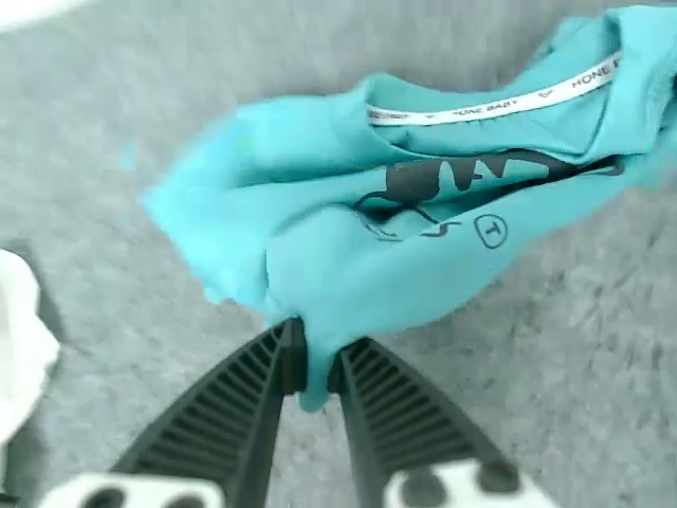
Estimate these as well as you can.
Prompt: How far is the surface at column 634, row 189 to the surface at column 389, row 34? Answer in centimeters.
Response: 18 centimeters

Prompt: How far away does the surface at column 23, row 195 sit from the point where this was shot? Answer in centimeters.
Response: Looks like 31 centimeters.

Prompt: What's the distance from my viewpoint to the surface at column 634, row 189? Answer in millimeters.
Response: Somewhere near 288 millimeters.

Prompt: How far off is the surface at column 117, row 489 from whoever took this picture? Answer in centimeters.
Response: 7 centimeters.

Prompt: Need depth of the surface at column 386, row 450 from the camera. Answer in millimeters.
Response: Estimated at 87 millimeters.

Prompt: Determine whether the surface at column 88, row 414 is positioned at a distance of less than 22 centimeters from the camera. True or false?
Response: False.

